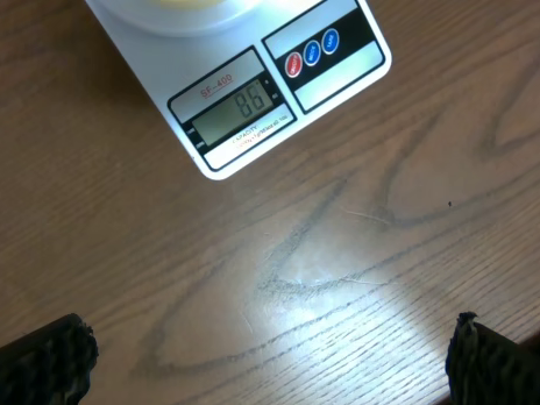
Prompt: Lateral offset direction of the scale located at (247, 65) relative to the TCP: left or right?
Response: left

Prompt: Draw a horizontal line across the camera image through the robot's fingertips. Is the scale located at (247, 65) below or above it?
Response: above

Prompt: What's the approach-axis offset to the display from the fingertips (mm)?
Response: roughly 182 millimeters

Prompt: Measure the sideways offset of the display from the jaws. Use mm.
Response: left 21 millimeters

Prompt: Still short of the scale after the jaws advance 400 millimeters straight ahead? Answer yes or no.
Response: no

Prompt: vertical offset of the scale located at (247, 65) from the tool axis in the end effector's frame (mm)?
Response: up 49 millimeters

